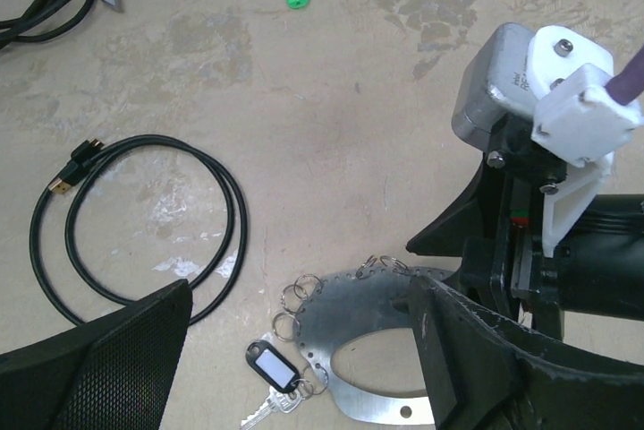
how far r the fingers from the dark-tagged key at x=266, y=360
Round it.

7 inches

